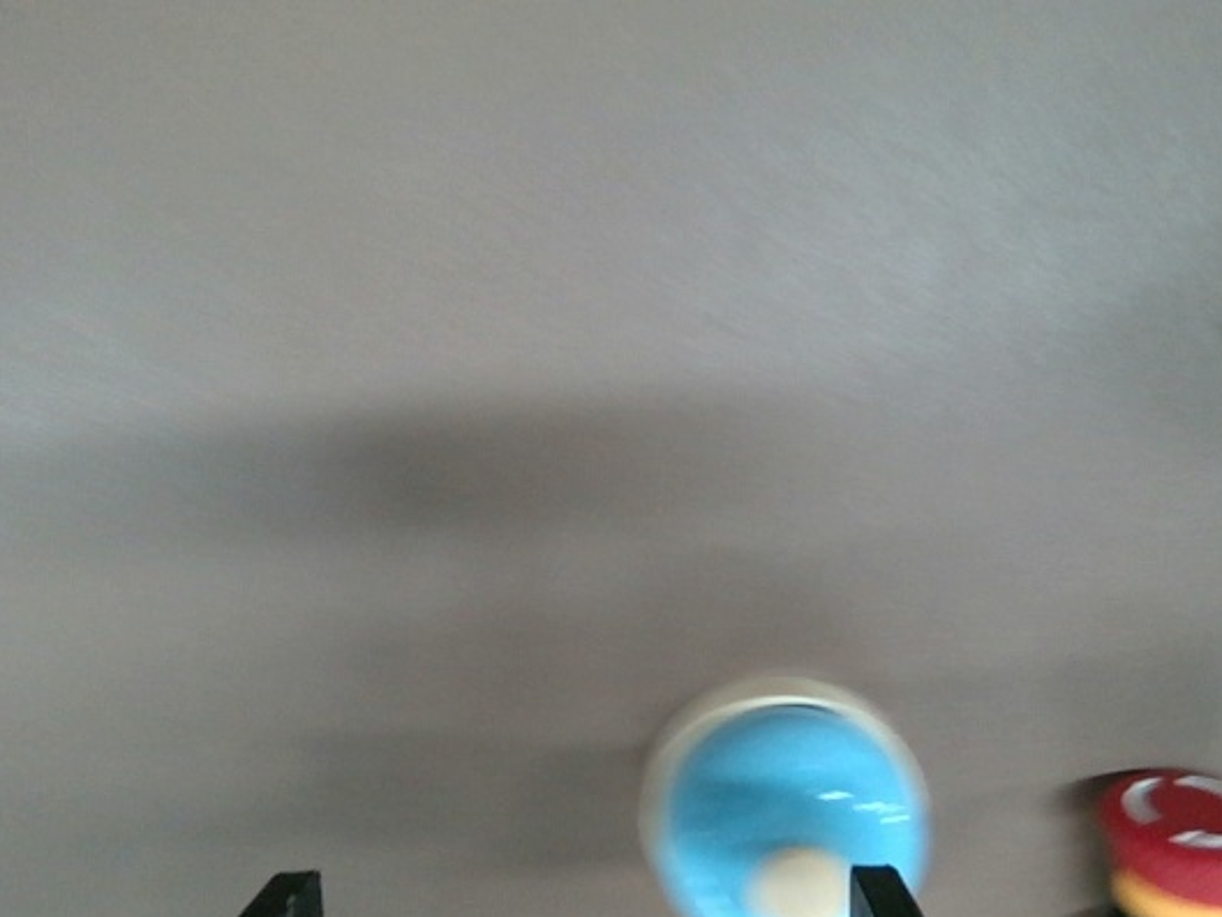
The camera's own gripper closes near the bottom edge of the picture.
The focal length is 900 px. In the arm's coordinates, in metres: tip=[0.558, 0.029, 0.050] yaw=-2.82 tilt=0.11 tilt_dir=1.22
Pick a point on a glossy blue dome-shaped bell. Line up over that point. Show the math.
Glossy blue dome-shaped bell: at (781, 786)
Spot straight below the gripper: (614, 757)
Gap right in the picture ~ 0.038 m
Gap up in the picture ~ 0.009 m, ignoring height (the point only appears below the landing spot because of the viewpoint)
Picture right, in the arm's axes = (cos(yaw), sin(yaw)) = (cos(-2.82), sin(-2.82)) = (-0.949, -0.316)
Picture up, in the arm's axes = (-sin(yaw), cos(yaw)) = (0.316, -0.949)
Move = gap right * picture right + gap up * picture up = 0.038 * (-0.949, -0.316) + 0.009 * (0.316, -0.949) = (-0.033, -0.021) m
Target = tip + move = (0.558, 0.029) + (-0.033, -0.021) = (0.525, 0.008) m
Length of the move = sqrt((-0.033)**2 + (-0.021)**2) = 0.039 m
Lined up before the move (within 0.02 m)? 0.039 >= 0.02, so no
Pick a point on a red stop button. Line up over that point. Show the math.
Red stop button: at (1202, 837)
Spot straight below the gripper: (614, 757)
Gap right in the picture ~ 0.127 m
Gap up in the picture ~ -0.007 m
Picture right, in the arm's axes = (cos(yaw), sin(yaw)) = (cos(-2.82), sin(-2.82)) = (-0.949, -0.316)
Picture up, in the arm's axes = (-sin(yaw), cos(yaw)) = (0.316, -0.949)
Move = gap right * picture right + gap up * picture up = 0.127 * (-0.949, -0.316) + (-0.007) * (0.316, -0.949) = (-0.123, -0.033) m
Target = tip + move = (0.558, 0.029) + (-0.123, -0.033) = (0.435, -0.004) m
Length of the move = sqrt((-0.123)**2 + (-0.033)**2) = 0.127 m
Lined up before the move (within 0.02 m)? 0.127 >= 0.02, so no
